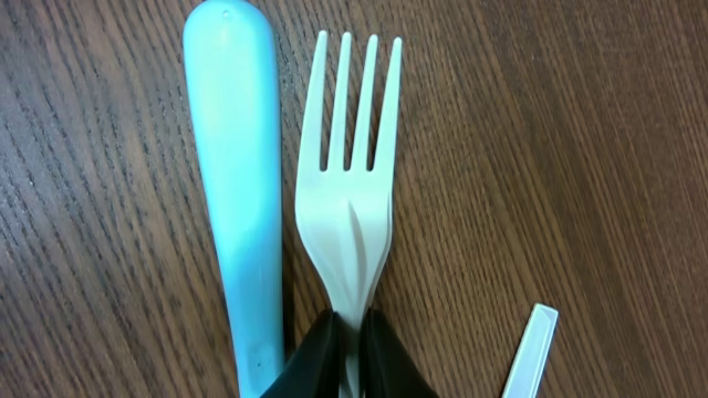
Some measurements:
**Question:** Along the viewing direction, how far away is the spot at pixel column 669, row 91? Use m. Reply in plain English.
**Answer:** Judging by eye, the spot at pixel column 669, row 91 is 0.126 m from the camera.

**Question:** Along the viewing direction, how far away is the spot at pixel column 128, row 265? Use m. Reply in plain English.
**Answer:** Judging by eye, the spot at pixel column 128, row 265 is 0.089 m from the camera.

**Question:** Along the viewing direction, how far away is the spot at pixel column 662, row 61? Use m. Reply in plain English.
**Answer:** Judging by eye, the spot at pixel column 662, row 61 is 0.126 m from the camera.

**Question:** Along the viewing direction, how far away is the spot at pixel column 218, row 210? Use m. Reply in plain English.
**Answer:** Judging by eye, the spot at pixel column 218, row 210 is 0.088 m from the camera.

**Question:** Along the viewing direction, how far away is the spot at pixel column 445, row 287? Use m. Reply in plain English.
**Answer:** Judging by eye, the spot at pixel column 445, row 287 is 0.108 m from the camera.

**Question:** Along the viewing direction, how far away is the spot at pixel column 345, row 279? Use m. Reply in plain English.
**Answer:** Judging by eye, the spot at pixel column 345, row 279 is 0.094 m from the camera.

